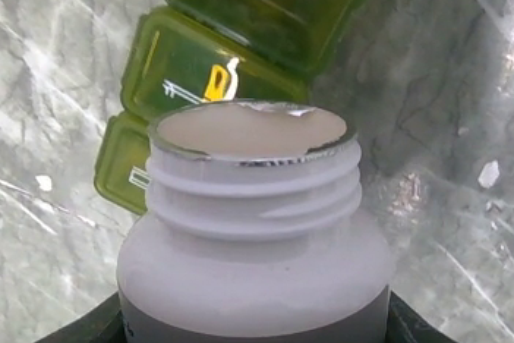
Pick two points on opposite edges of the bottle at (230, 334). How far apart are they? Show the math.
Actual size ~ 4.5 cm
Opposite edges: (126, 334), (384, 334)
Size in the image = 384 - 126 = 258 px
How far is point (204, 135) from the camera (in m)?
0.097
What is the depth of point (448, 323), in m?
0.193
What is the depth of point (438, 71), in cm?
14.0
